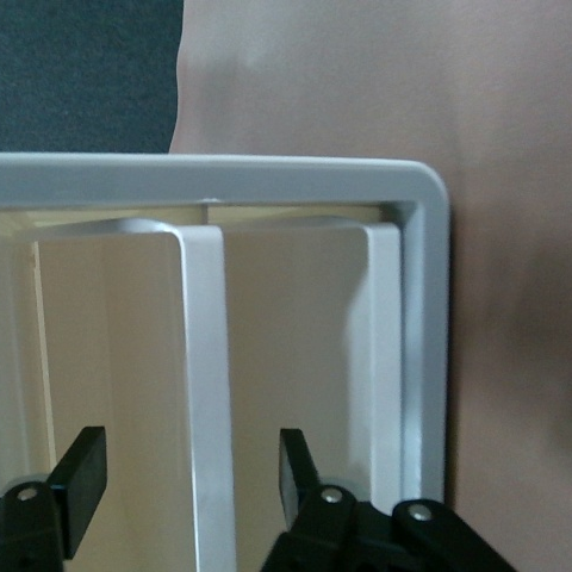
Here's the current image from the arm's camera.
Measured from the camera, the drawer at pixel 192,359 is 13 cm away.
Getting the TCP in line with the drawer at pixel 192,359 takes 0 cm right and 5 cm up.
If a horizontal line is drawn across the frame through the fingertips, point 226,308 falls above it.
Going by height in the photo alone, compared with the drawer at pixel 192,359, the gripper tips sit lower.
